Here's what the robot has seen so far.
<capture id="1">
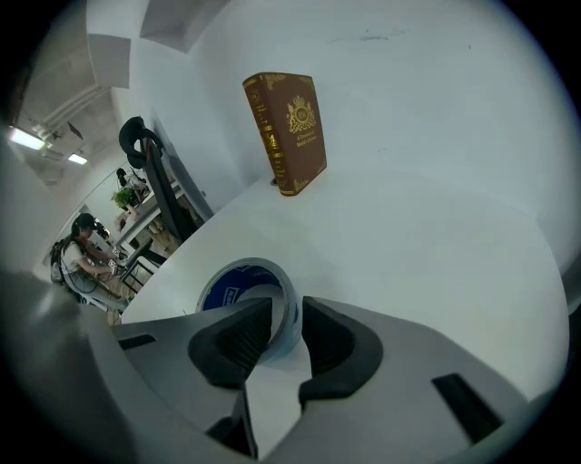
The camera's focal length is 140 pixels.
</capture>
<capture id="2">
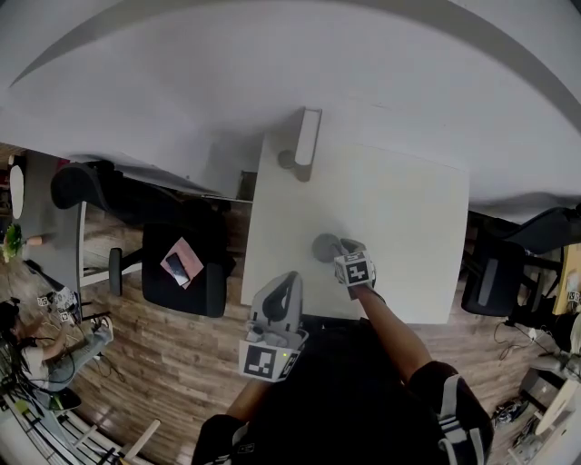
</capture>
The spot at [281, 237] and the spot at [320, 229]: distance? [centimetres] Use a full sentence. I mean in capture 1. The distance of the spot at [281, 237] from the spot at [320, 229] is about 5.8 centimeters.
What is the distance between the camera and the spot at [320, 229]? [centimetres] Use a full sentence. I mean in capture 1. Relative to the camera, the spot at [320, 229] sits at a depth of 19.8 centimeters.
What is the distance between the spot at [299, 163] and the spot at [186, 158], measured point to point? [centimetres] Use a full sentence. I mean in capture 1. The direct distance between the spot at [299, 163] and the spot at [186, 158] works out to 44.2 centimeters.
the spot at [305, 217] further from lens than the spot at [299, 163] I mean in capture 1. no
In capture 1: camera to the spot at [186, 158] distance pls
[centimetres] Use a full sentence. The spot at [186, 158] is at a depth of 39.8 centimeters.
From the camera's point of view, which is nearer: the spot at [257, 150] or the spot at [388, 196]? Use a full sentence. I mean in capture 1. Out of the spot at [257, 150] and the spot at [388, 196], closest to the camera is the spot at [388, 196].
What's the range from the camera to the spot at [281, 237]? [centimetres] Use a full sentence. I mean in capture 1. The distance from the camera to the spot at [281, 237] is 20.7 centimeters.
